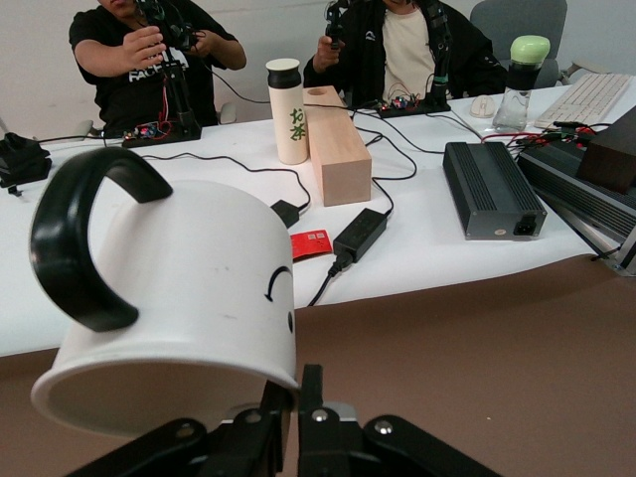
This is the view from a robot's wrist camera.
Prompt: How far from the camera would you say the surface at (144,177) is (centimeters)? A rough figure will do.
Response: Around 14 cm.

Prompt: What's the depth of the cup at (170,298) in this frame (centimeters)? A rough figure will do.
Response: Around 12 cm.

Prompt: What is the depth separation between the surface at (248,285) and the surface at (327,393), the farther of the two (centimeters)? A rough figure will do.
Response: Around 31 cm.

